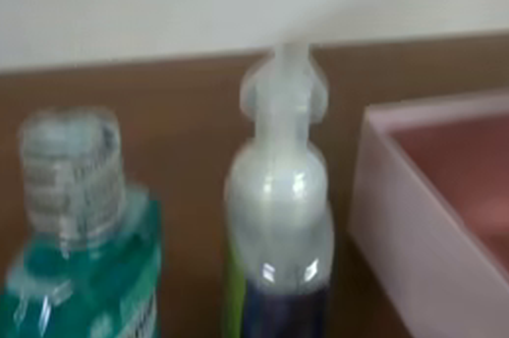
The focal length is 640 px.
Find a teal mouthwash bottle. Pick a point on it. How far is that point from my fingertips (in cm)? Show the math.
Where the fingertips would meet: pixel (270, 309), depth ≈ 9.5 cm
Teal mouthwash bottle: pixel (75, 331), depth ≈ 20.1 cm
Forward = object depth − fingertip depth = 20.1 − 9.5 = 10.6 cm
Right of the fingertips ≈ -6.3 cm
Down from the fingertips ≈ 4.5 cm
Total distance = √(forward² + right² + down²) = √(10.6² + (-6.3)² + 4.5²) = 13.1 cm
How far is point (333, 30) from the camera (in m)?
0.70
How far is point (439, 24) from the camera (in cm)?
73.9
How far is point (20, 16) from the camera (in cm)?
60.2
